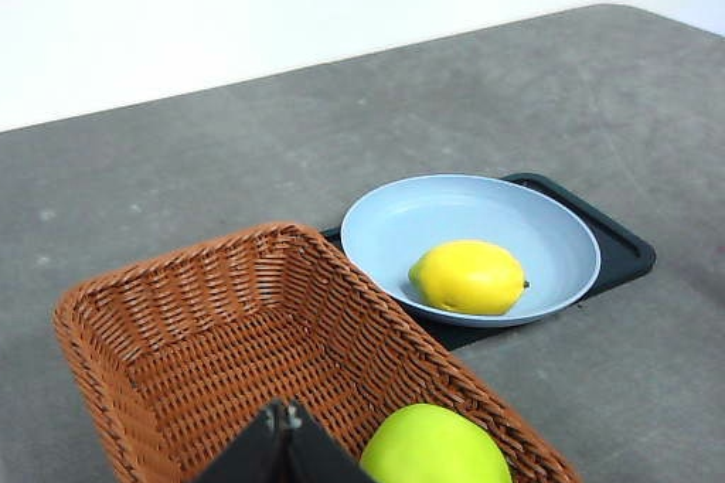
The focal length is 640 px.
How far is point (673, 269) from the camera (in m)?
0.537
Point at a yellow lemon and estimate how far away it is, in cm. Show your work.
Location: (469, 275)
Endpoints: (409, 277), (524, 277)
Size in pixels = 524 - 409 = 115 px
Actual size ≈ 8.0 cm
Depth = focal length * actual size / size in pixels = 640 * 8.0 / 115 = 44.5 cm
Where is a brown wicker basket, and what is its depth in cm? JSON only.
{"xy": [203, 336], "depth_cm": 46.7}
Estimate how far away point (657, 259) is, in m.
0.548
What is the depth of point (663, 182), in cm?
64.4
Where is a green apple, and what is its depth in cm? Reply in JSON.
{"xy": [441, 472], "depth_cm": 29.3}
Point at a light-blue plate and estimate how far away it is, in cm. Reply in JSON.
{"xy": [541, 223], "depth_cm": 56.2}
